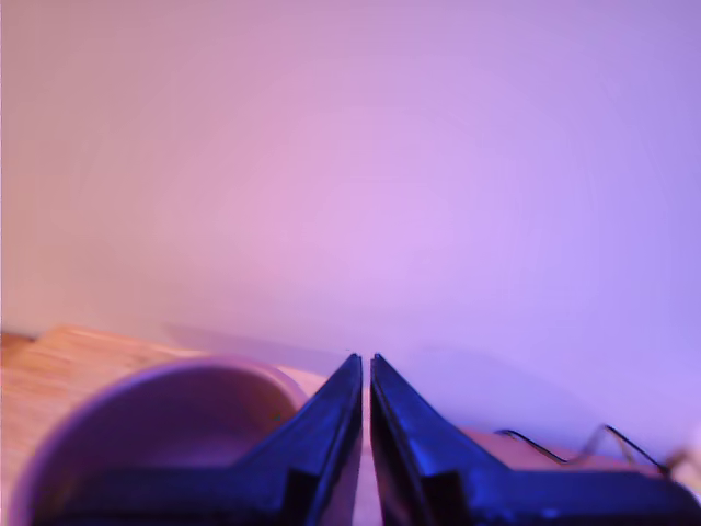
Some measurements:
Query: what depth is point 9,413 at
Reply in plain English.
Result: Somewhere near 515 mm.
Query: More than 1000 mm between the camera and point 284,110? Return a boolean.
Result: false
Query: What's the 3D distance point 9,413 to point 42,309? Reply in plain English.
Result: My estimate is 258 mm.
